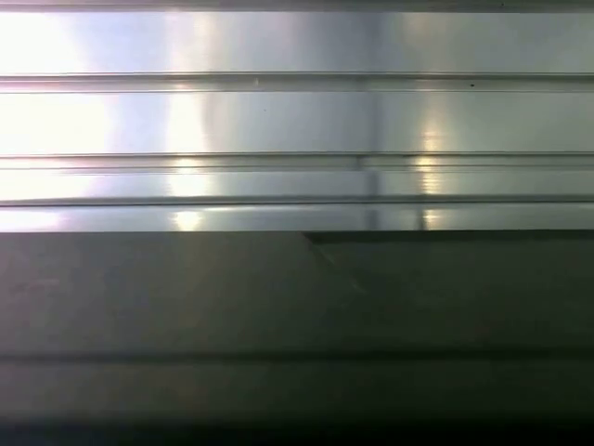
From the look of it, the spot at pixel <372, 172> is 21.3 cm from the camera.
From the look of it, the spot at pixel <414, 192> is 21.6 cm from the camera.
From the look of it, the spot at pixel <419, 142> is 20.4 cm from the camera.
From the look of it, the spot at pixel <309, 172> is 21.2 cm from the camera.
